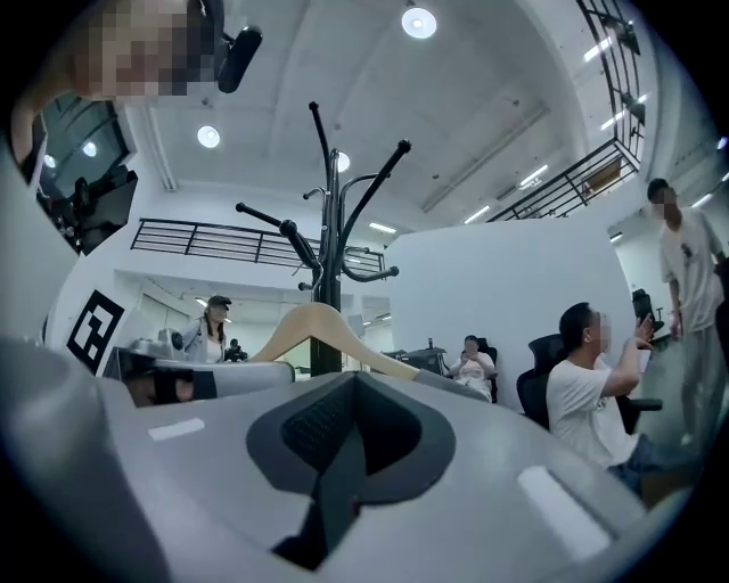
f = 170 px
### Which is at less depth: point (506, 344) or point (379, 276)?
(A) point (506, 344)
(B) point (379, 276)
B

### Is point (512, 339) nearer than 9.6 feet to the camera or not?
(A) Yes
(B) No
A

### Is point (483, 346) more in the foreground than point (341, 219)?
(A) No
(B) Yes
A

